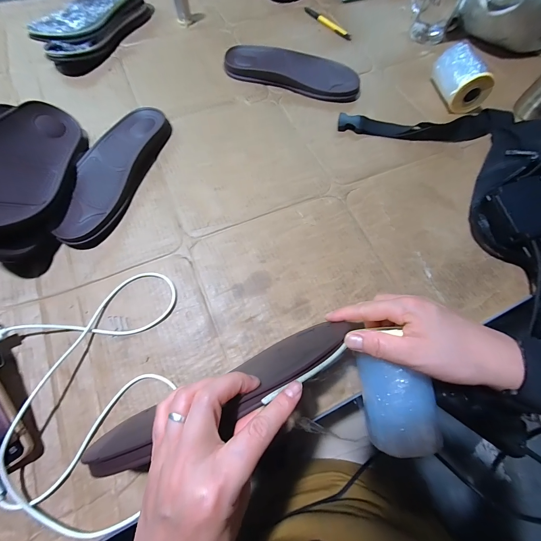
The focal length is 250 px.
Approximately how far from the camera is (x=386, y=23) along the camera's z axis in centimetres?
58.3

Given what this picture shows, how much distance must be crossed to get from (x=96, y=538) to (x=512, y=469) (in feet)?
4.249

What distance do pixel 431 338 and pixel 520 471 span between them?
3.880ft

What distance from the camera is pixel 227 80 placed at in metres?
0.480

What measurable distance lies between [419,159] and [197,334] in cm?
44.6

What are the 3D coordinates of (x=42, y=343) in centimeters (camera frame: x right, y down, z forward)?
(-26.5, 8.5, 29.3)

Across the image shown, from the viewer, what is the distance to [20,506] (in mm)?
227

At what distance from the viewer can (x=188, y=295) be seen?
1.037ft

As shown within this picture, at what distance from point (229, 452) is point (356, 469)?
278mm

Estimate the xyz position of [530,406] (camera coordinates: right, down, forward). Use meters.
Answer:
(0.190, 0.099, 0.184)

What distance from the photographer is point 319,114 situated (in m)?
0.464

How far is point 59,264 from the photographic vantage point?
329 mm

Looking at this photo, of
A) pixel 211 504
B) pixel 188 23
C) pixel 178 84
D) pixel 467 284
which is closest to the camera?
pixel 211 504

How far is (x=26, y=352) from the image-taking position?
0.284 meters

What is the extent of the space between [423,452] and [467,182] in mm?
407

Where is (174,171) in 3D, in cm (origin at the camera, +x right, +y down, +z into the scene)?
(-15.0, -15.4, 39.4)

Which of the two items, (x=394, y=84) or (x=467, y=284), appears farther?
(x=394, y=84)

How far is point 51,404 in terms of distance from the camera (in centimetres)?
26.8

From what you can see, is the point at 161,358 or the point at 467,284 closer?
the point at 161,358

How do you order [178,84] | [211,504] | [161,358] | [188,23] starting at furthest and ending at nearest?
[188,23]
[178,84]
[161,358]
[211,504]

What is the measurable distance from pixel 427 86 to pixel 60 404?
0.777 metres

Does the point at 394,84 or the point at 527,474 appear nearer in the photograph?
the point at 394,84

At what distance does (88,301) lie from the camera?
0.313 m
